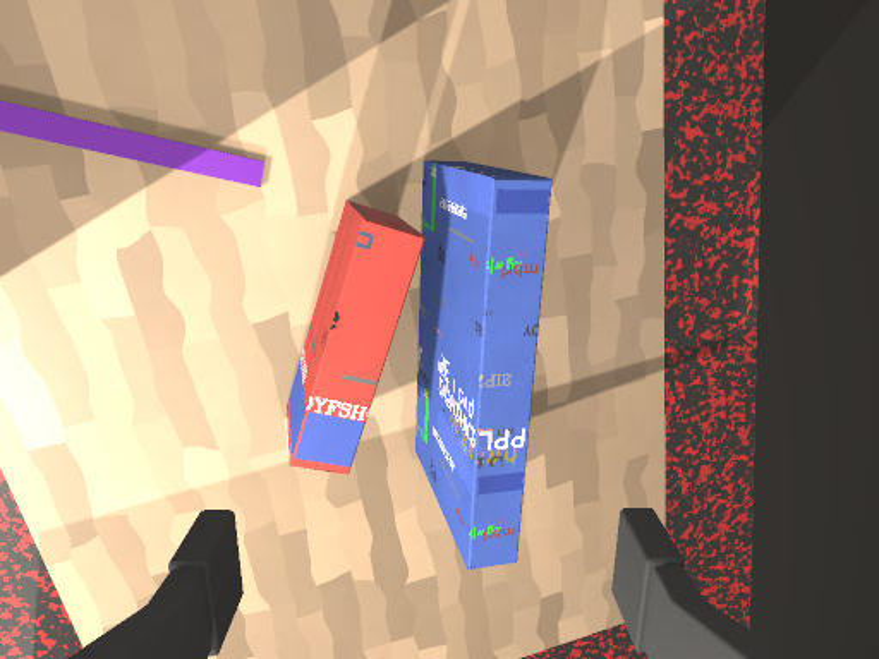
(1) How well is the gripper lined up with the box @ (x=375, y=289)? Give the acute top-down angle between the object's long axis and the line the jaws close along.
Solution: 71°.
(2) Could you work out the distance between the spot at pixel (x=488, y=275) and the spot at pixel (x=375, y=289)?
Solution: 54 mm.
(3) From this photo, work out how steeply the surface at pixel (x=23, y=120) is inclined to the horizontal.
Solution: 0°.
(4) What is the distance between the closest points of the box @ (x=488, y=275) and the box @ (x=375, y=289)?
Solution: 12 mm.
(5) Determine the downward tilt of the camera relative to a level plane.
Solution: 66°.
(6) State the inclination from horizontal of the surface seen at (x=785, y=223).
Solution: 0°.
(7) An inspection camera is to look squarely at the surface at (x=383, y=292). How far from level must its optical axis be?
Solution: 90°.
